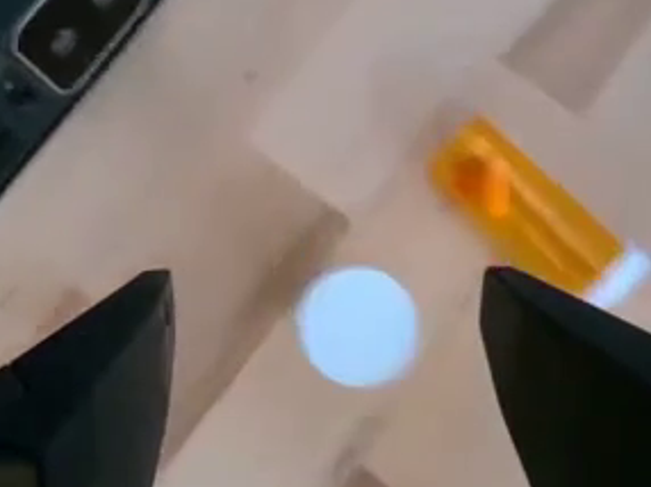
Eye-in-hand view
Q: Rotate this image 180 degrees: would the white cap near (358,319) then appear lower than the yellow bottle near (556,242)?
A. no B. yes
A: A
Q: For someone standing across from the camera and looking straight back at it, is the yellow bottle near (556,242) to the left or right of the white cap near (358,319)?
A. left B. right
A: A
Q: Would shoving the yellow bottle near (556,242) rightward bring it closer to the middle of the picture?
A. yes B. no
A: B
